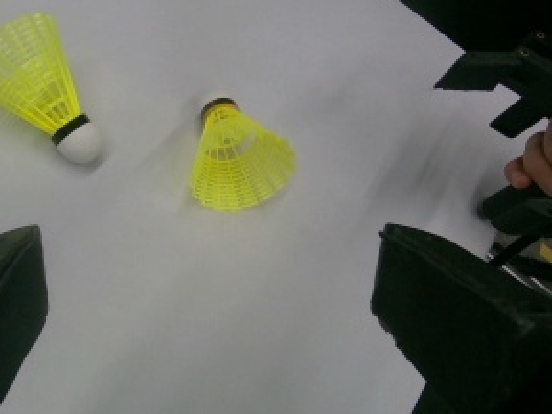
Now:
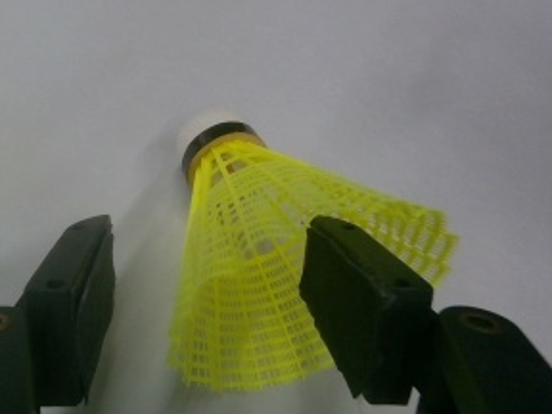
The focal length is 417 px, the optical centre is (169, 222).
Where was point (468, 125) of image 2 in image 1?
[354, 116]
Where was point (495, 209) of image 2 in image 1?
[351, 160]
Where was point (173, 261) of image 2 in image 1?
[191, 156]
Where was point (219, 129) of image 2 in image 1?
[220, 100]
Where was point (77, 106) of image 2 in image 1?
[151, 74]
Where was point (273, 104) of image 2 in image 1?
[252, 88]
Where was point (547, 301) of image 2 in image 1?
[358, 203]
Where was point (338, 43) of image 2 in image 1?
[297, 57]
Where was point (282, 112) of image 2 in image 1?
[256, 93]
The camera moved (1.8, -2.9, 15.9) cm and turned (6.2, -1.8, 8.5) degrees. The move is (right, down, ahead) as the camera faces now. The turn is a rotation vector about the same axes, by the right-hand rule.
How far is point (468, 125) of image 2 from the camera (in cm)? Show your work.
Match in image 1: (354, 116)
Lens distortion: small
Without the rotation = (354, 116) rotated by (-6.2, 1.8, -8.5) degrees = (351, 135)
Parallax in x = 351 - 468 = -117 px
Pixels from centre = 351 - 169 = 182 px
Depth = (focal length · move right - pixels from centre · move ahead) / parallax = (417 · 1.8 - 182 · 15.9) / (-117) = (750.6 - 2893.8) / (-117) = -2143.2 / (-117) = 18.3 cm
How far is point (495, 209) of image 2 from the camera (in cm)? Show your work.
Match in image 1: (351, 160)
Lens distortion: small
Without the rotation = (351, 160) rotated by (-6.2, 1.8, -8.5) degrees = (356, 178)
Parallax in x = 356 - 495 = -139 px
Pixels from centre = 356 - 169 = 187 px
Depth = (focal length · move right - pixels from centre · move ahead) / parallax = (417 · 1.8 - 187 · 15.9) / (-139) = (750.6 - 2973.3) / (-139) = -2222.7 / (-139) = 16.0 cm
